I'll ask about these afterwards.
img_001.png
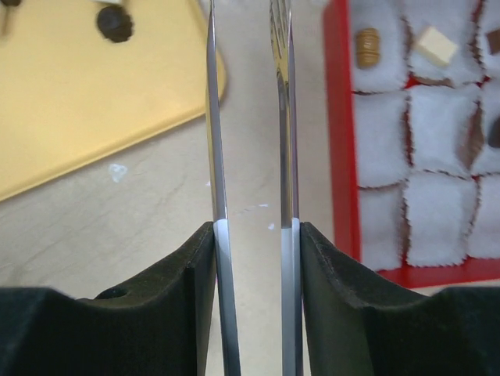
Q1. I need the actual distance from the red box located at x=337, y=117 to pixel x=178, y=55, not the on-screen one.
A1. 15 centimeters

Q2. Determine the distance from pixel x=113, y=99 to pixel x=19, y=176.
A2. 11 centimeters

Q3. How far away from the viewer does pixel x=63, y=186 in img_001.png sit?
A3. 32 centimeters

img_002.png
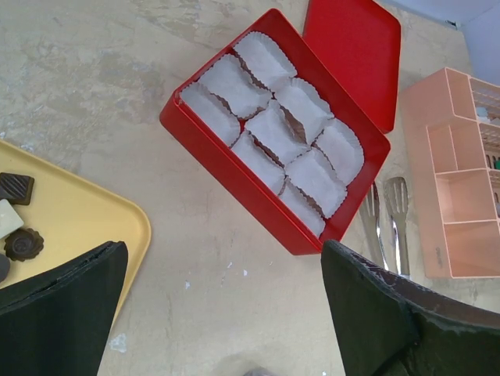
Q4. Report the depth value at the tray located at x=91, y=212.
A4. 32 centimeters

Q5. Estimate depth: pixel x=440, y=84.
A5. 54 centimeters

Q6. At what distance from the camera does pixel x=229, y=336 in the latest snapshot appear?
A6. 37 centimeters

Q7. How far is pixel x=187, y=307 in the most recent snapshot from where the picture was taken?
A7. 35 centimeters

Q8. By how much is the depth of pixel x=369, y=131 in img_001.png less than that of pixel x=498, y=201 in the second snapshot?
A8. 38 centimeters

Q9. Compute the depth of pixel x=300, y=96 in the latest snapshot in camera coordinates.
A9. 47 centimeters

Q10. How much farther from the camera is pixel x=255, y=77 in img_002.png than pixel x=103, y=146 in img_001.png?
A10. 13 centimeters

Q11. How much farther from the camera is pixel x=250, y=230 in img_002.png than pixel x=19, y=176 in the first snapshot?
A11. 10 centimeters

